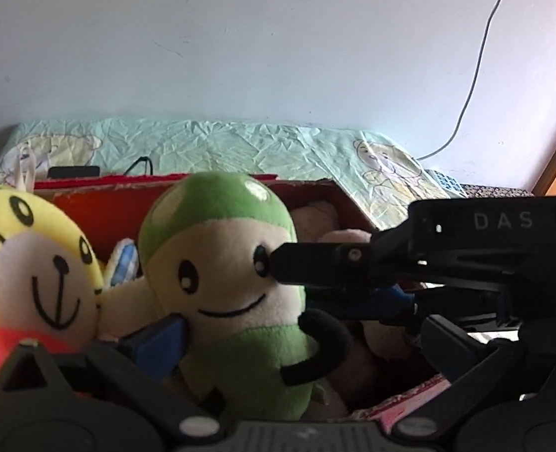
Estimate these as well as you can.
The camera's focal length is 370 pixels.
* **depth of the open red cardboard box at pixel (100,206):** 239 millimetres
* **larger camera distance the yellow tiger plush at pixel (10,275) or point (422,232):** the yellow tiger plush at pixel (10,275)
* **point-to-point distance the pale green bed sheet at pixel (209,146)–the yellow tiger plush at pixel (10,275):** 479 millimetres
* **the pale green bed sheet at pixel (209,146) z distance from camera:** 592 millimetres
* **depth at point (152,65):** 567 millimetres
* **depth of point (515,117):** 989 millimetres
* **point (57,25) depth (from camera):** 453 millimetres
